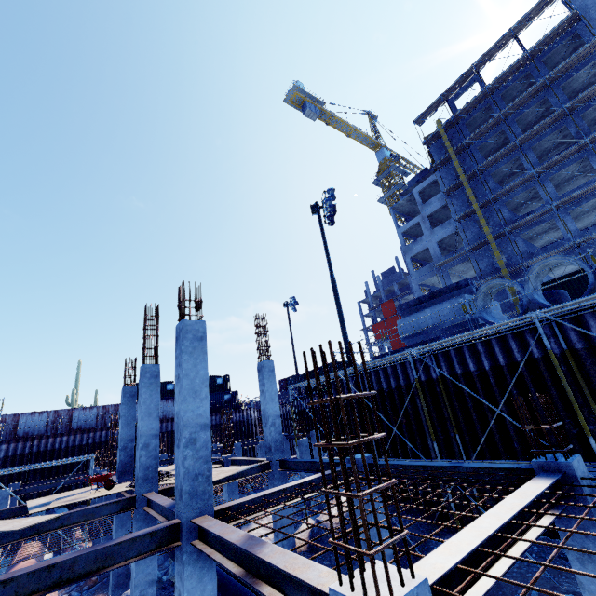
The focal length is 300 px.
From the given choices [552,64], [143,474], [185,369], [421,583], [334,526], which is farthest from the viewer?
[552,64]

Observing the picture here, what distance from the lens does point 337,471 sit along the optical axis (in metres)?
8.45

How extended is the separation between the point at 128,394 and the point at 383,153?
6310 cm

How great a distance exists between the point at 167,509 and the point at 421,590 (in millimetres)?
7447

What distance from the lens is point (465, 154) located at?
35.7 meters

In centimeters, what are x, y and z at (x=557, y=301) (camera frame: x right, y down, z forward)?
(1003, 13, 1152)

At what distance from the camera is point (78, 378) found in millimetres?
40594

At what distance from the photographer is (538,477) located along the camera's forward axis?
5.04 metres

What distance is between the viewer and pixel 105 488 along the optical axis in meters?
10.9

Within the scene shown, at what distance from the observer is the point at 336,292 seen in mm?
17859

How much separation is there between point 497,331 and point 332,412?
949 cm

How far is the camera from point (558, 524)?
5137 millimetres

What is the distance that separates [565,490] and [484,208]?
35269mm

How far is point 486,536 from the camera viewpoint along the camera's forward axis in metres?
3.35

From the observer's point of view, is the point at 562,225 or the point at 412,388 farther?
the point at 562,225

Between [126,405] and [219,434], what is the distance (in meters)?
23.3

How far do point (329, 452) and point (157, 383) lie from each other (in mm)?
9906

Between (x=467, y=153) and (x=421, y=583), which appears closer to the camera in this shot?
(x=421, y=583)

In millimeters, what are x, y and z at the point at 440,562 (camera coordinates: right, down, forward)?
(1433, 2655, 2986)

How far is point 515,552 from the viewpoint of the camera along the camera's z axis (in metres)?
3.62

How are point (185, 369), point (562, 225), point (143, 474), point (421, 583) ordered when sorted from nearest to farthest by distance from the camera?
point (421, 583) < point (185, 369) < point (143, 474) < point (562, 225)

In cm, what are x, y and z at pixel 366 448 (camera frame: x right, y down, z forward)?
(322, 709, 1404)
